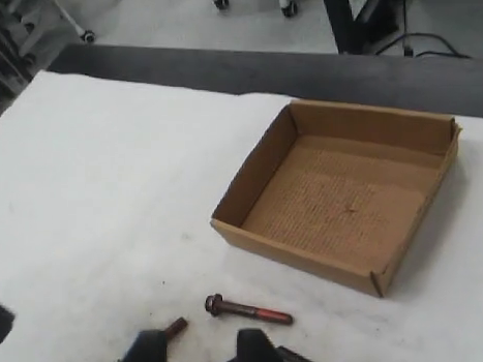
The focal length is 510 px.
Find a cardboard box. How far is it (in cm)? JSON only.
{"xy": [330, 195], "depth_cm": 45.5}
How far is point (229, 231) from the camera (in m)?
0.44
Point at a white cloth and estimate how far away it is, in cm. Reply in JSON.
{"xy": [80, 206], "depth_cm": 60.1}
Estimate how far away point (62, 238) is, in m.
0.58
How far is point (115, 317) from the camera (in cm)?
48.3
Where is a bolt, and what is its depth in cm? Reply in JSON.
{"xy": [217, 305], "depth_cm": 42.8}
